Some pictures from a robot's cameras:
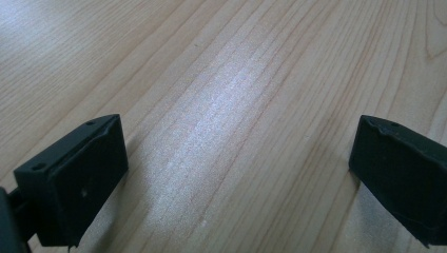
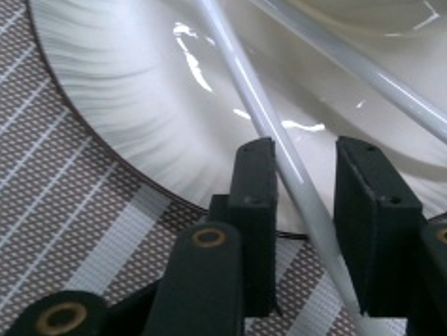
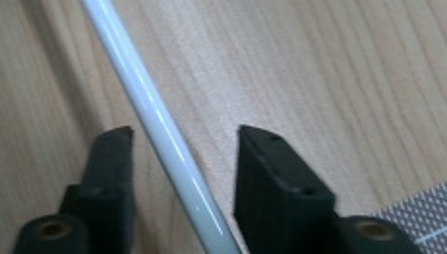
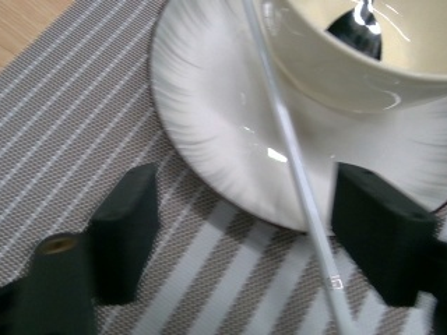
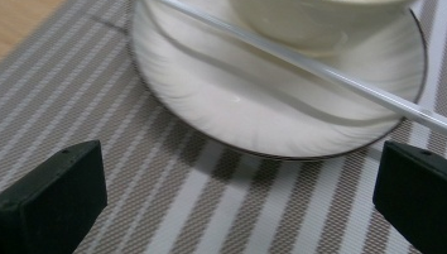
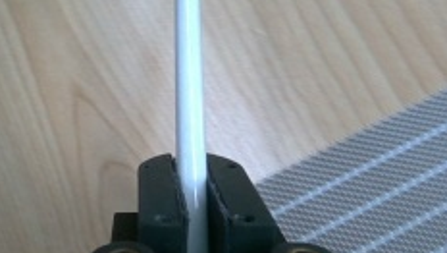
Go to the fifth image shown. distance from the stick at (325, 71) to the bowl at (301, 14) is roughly 0.047 m
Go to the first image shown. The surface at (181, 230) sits 0.087 m from the camera.
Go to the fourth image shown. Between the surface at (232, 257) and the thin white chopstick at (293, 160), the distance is 0.061 m.
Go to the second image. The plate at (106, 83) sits 0.132 m from the camera.
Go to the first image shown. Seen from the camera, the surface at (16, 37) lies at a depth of 0.121 m.
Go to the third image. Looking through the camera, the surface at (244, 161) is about 0.093 m away.
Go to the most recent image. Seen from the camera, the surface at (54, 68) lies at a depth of 0.152 m.
